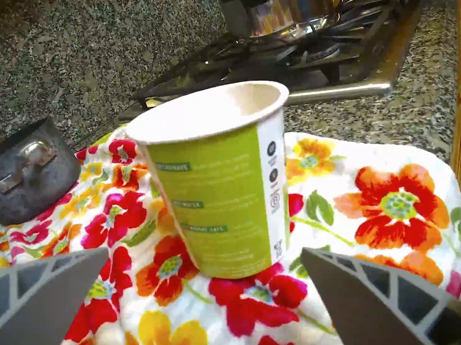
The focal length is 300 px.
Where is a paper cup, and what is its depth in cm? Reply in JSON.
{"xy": [213, 142], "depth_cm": 12.6}
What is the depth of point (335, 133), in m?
0.271
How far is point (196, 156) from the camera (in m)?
0.130
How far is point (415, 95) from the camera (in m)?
0.264
